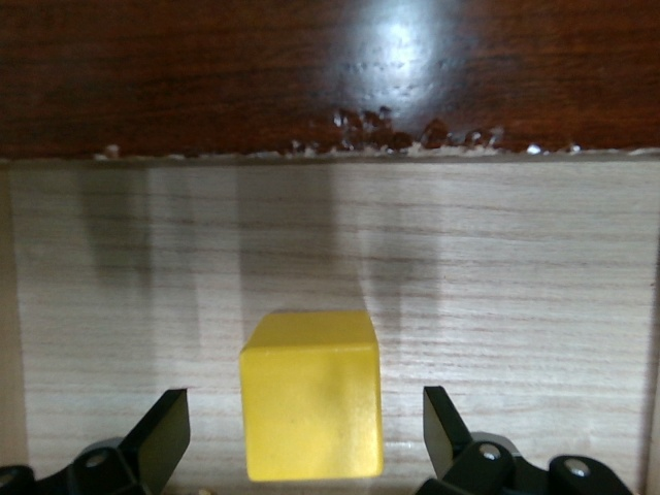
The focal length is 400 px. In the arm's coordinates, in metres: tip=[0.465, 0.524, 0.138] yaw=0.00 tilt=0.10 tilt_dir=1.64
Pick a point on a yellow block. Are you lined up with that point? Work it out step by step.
Yellow block: pixel (310, 371)
Spot straight below the gripper: (306, 394)
Offset right in the picture ≈ 0.004 m
Offset up in the picture ≈ 0.018 m
Picture right, in the arm's axes = (cos(yaw), sin(yaw)) = (cos(0.00), sin(0.00)) = (1.000, 0.000)
Picture up, in the arm's axes = (-sin(yaw), cos(yaw)) = (0.000, 1.000)
Move = offset right * picture right + offset up * picture up = 0.004 * (1.000, 0.000) + 0.018 * (0.000, 1.000) = (0.004, 0.018) m
New position = tip + move = (0.465, 0.524) + (0.004, 0.018) = (0.469, 0.542) m
Length of the move = sqrt(0.004^2 + 0.018^2) = 0.018 m
Lined up (within 0.02 m)? 0.018 < 0.02, so yes
